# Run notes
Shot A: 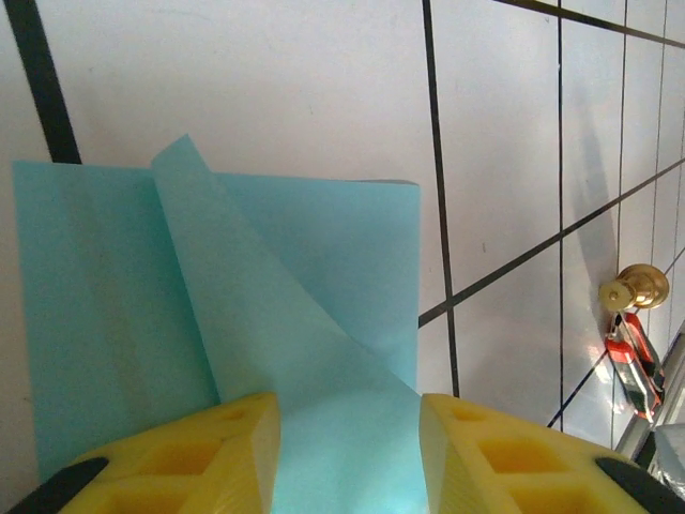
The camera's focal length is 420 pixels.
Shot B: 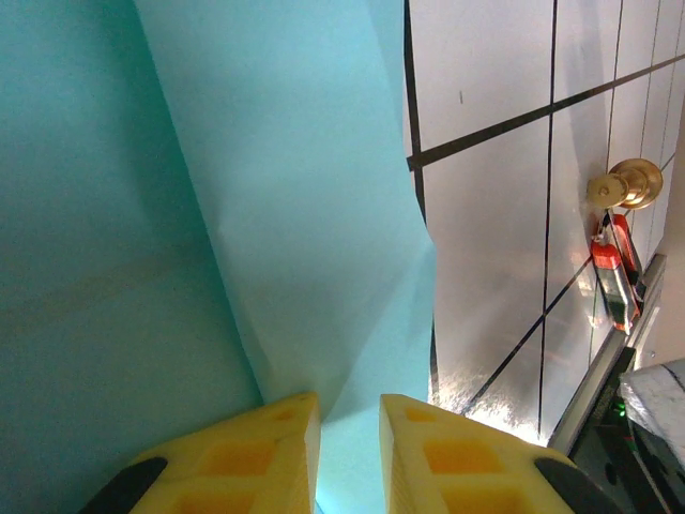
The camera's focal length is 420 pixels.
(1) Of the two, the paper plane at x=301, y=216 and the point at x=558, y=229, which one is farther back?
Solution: the point at x=558, y=229
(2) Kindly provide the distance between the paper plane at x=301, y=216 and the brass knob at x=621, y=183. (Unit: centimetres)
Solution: 21.0 cm
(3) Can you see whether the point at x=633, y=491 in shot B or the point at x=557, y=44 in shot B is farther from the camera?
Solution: the point at x=557, y=44 in shot B
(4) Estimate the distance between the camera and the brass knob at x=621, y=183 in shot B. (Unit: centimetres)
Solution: 22.2 cm
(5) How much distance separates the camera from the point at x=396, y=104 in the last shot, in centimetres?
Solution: 10.3 cm
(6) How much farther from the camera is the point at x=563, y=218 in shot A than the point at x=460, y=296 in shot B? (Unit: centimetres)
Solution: 6.5 cm
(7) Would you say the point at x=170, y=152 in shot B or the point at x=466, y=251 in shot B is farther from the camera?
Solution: the point at x=466, y=251 in shot B
